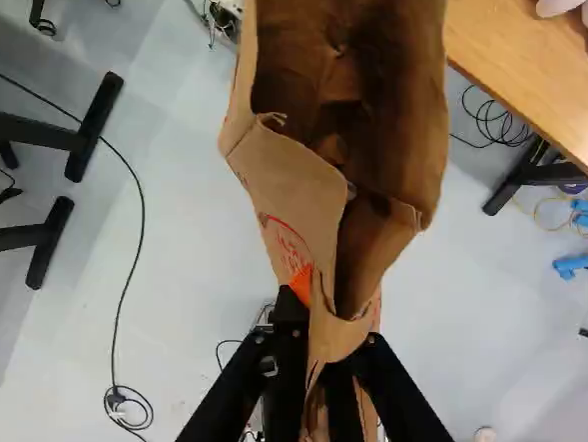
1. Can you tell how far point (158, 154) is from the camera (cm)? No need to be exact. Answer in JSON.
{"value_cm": 134}
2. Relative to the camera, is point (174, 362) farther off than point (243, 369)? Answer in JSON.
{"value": true}
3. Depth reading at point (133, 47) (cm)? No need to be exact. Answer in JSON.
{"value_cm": 131}
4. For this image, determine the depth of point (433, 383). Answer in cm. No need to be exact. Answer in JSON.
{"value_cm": 131}
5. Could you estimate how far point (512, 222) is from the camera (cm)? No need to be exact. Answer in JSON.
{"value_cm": 120}
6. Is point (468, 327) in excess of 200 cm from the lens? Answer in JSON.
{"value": false}
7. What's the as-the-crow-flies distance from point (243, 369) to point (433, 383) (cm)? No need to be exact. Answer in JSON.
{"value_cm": 176}
